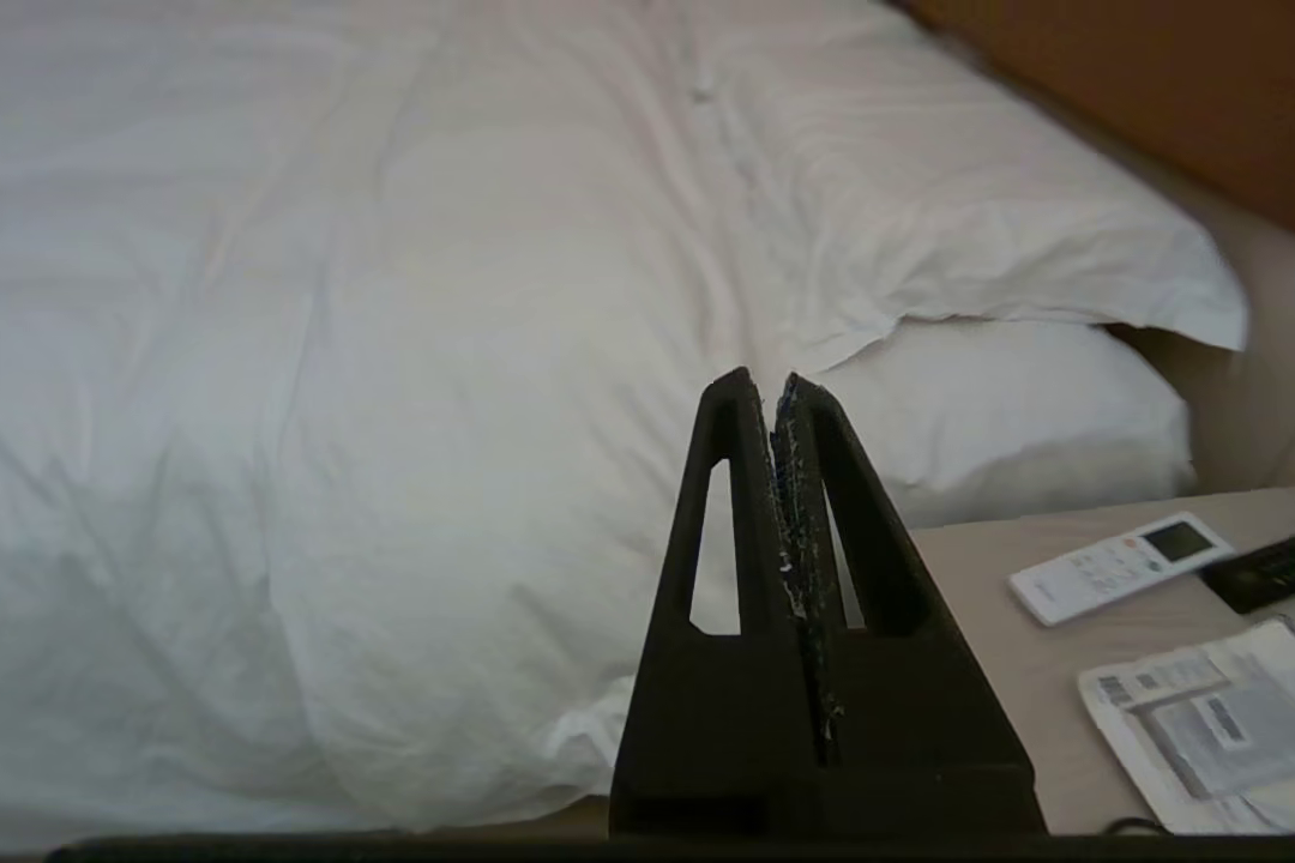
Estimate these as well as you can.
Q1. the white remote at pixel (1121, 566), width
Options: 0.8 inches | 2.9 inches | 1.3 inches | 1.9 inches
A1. 1.9 inches

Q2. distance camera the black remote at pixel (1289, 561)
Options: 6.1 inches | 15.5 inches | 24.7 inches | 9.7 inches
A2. 24.7 inches

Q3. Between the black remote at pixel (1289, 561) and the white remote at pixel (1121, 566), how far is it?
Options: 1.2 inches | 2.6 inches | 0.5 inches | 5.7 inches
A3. 5.7 inches

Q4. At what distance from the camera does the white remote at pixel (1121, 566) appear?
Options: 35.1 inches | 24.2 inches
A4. 24.2 inches

